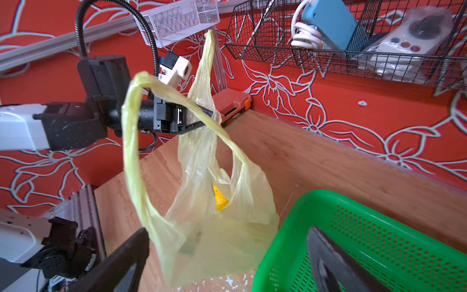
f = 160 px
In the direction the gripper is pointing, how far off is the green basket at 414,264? roughly 104 mm
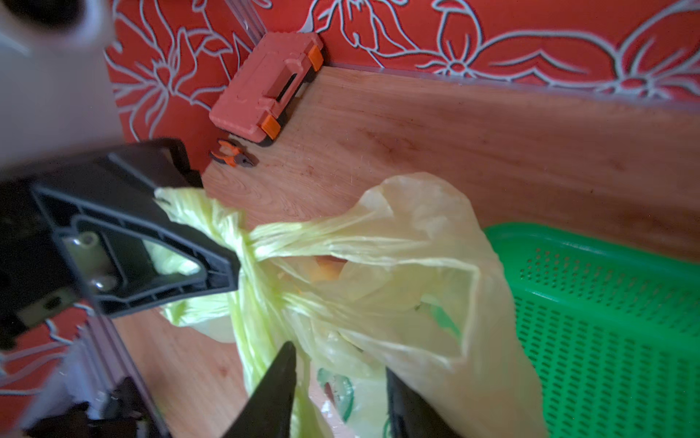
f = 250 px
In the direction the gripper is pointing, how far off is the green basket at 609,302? roughly 121 mm
